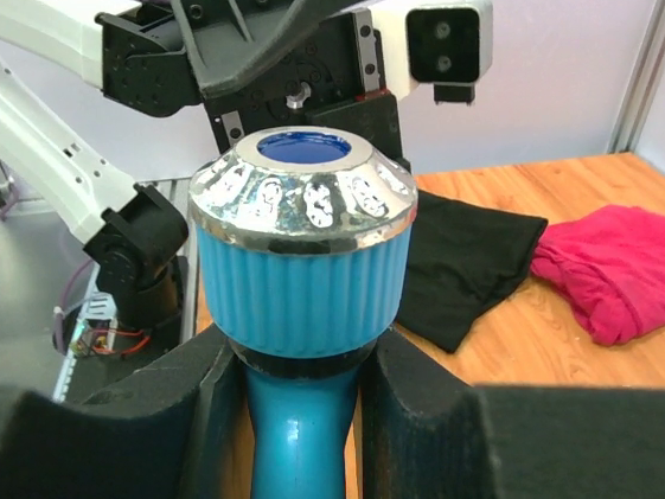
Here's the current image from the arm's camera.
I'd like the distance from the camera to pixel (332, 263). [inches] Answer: Roughly 2.8 in from the viewpoint.
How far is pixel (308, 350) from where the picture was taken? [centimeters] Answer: The depth is 7.9 cm.
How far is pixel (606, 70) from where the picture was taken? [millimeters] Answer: It's about 812 mm away.
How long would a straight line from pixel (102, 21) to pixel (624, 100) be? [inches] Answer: I get 32.9 in.
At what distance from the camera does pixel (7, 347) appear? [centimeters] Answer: Looks like 53.6 cm.
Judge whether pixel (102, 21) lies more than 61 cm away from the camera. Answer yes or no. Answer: no
